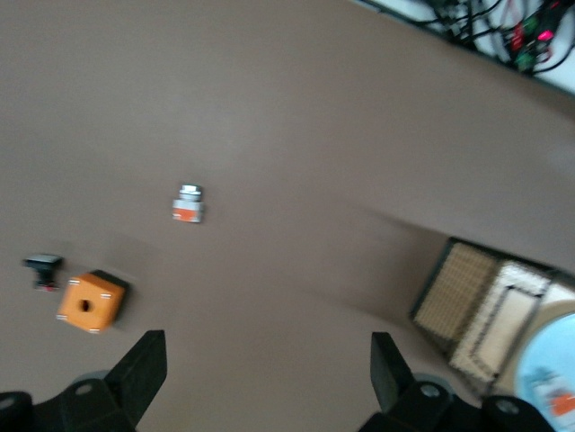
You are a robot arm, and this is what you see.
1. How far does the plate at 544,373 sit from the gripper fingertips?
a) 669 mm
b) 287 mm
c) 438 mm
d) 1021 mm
c) 438 mm
